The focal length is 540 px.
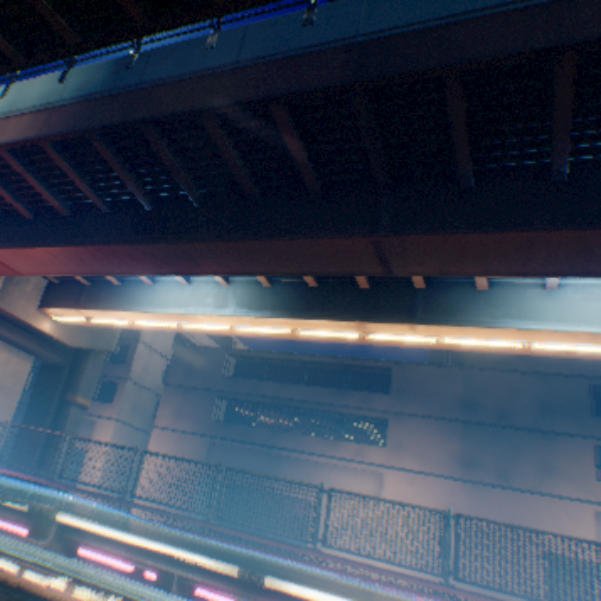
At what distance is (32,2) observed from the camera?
364 inches

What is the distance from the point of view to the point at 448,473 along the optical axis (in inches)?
1220

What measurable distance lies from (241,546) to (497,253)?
335 inches

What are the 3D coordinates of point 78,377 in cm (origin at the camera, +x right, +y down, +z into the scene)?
(-1164, 401, 2692)

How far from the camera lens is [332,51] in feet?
36.5

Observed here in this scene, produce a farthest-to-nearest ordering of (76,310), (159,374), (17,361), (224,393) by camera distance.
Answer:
(159,374)
(224,393)
(17,361)
(76,310)

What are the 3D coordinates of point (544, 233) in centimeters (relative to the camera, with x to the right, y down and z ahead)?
(485, -145, 1196)

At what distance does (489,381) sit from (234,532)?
2330cm

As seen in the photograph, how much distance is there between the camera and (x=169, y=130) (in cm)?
1313

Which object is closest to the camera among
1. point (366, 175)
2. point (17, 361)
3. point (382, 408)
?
point (366, 175)

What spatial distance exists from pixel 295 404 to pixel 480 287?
19724 millimetres

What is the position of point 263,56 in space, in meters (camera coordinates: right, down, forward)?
(-0.87, -5.53, 11.75)

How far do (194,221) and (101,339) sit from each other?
1516 cm

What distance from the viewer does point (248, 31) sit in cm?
1233

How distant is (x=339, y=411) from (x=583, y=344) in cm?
1888

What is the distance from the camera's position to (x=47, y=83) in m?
14.5

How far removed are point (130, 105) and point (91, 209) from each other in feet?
16.9

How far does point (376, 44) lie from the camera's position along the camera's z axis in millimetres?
10808

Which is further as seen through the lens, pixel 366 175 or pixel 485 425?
pixel 485 425

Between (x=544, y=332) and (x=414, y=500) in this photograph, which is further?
(x=414, y=500)

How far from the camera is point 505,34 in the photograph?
32.4ft

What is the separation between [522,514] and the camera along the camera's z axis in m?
29.4

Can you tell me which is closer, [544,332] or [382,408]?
[544,332]
